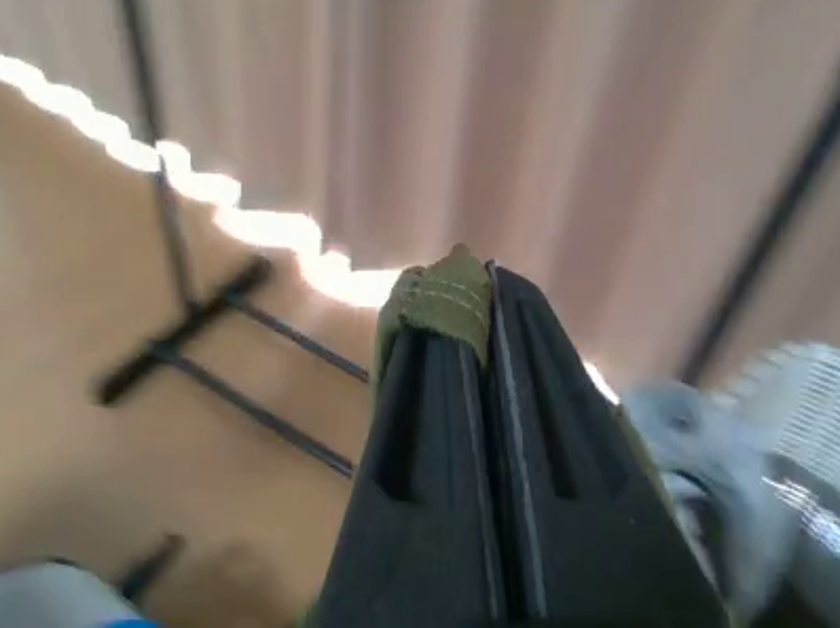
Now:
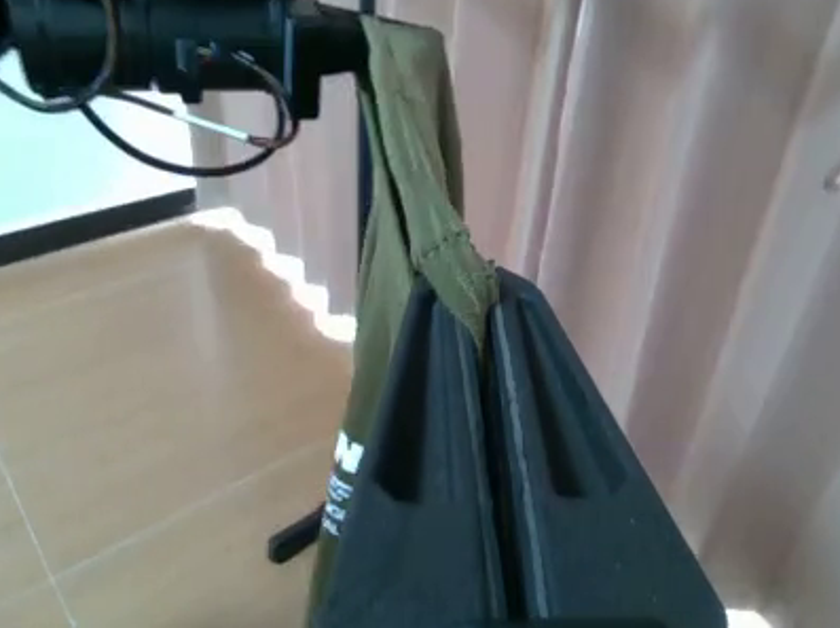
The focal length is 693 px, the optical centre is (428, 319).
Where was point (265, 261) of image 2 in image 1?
[30, 95]
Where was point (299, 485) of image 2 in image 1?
[119, 324]
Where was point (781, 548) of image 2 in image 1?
[598, 300]
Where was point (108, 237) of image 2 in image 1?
out of view
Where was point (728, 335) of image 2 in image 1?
[535, 94]
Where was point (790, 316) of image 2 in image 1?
[591, 64]
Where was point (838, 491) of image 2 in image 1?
[643, 235]
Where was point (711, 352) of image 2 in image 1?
[521, 114]
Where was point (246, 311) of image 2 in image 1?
[15, 156]
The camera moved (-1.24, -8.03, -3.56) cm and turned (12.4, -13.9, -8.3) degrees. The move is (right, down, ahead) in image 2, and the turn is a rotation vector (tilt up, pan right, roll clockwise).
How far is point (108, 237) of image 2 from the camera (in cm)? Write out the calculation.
Match in image 1: out of view, so can't triangulate
Depth by eye ≈ 185.8 cm
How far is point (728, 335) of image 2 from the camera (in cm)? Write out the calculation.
Match in image 1: (535, 94)
Lens distortion: small
With the camera's turn undone = (535, 94) rotated by (-12.4, 13.9, 8.3) degrees = (731, 271)
Shift in y = 271 − 335 = -64 px
Pixels from centre = 271 − 319 = -48 px
Depth = (focal length × move down − pixels from centre × move ahead) / shift = (693 × (-8.03) − (-48) × (-3.56)) / (-64) = (-5564.79 − 170.88) / (-64) = -5735.67 / (-64) = 89.6 cm
